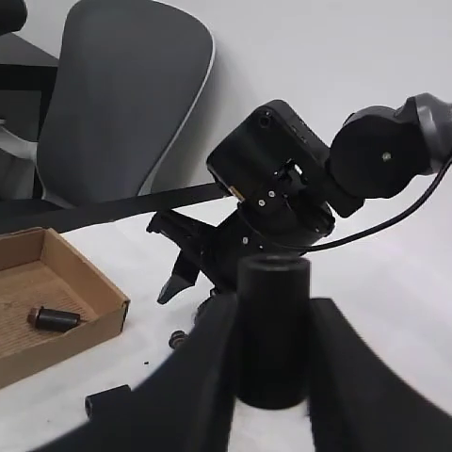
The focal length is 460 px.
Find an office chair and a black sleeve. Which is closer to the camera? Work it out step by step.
Office chair: pixel (125, 104), depth ≈ 105.3 cm
Black sleeve: pixel (274, 310), depth ≈ 9.5 cm
Depths: 9.5 < 105.3
Closer to the camera: black sleeve
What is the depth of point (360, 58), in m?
0.789
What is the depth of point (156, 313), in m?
0.507
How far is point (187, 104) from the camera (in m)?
0.962
